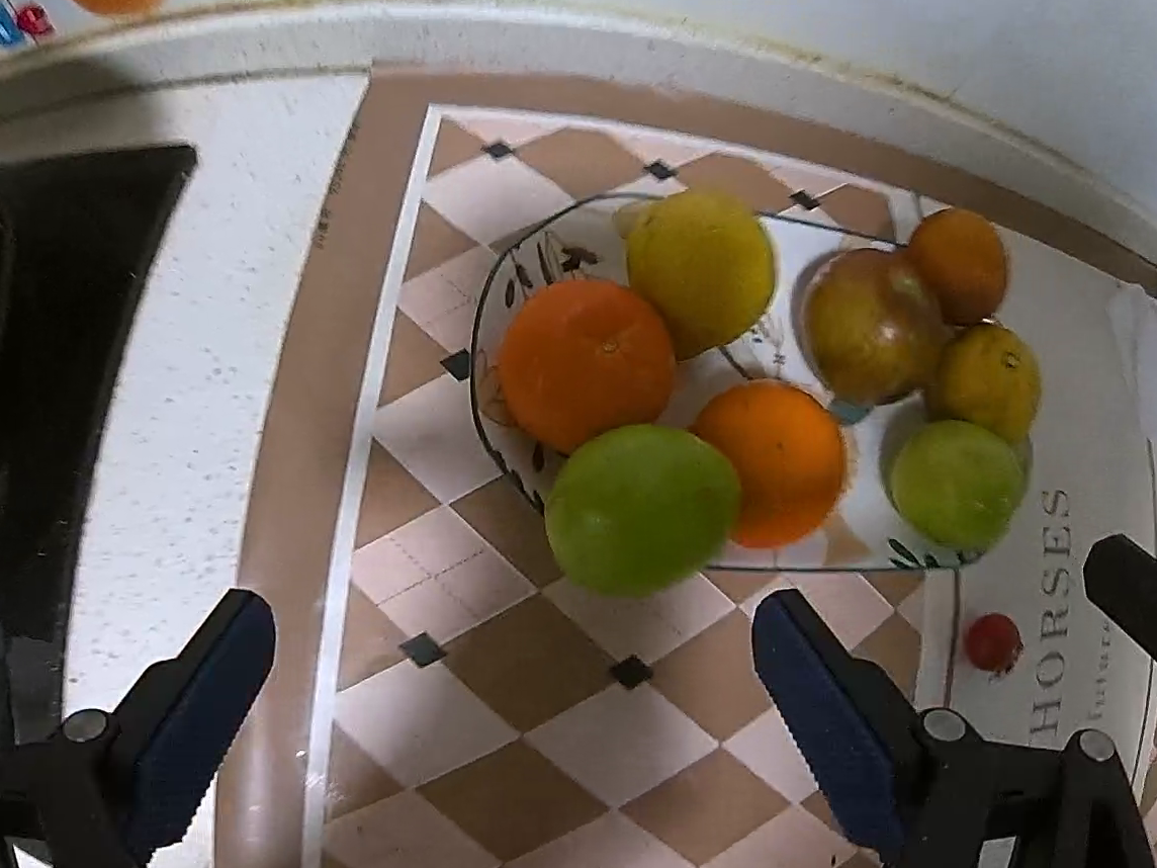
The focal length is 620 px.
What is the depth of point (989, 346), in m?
0.207
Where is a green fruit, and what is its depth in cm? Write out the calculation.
Location: (643, 504)
Edge pixels: (600, 591), (681, 429)
Apparent span = √((681 - 600)² + (591 - 429)²) = 181 px
Actual span ≈ 5.4 cm
Distance = focal length × actual span / apparent span = 620 × 5.4 / 181 = 18.5 cm
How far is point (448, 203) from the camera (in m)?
0.283
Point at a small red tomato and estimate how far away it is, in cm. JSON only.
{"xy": [991, 636], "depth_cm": 20.9}
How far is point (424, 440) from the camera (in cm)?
25.1
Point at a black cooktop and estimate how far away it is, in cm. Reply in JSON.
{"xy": [8, 540], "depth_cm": 22.8}
